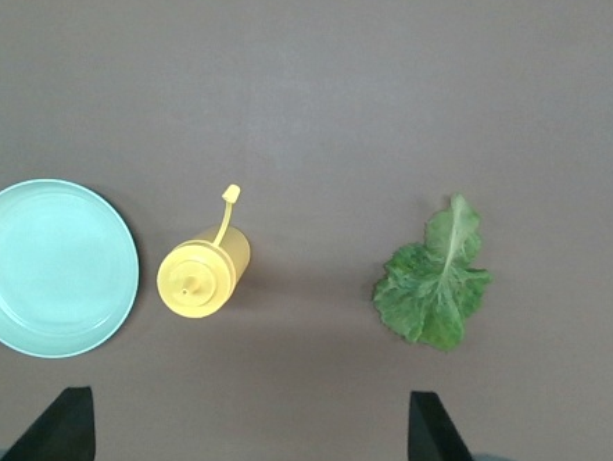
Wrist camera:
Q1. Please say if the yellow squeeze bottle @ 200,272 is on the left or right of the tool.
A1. Left.

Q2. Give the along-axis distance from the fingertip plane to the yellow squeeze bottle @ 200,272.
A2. 26.7 cm.

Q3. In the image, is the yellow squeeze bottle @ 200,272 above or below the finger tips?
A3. Above.

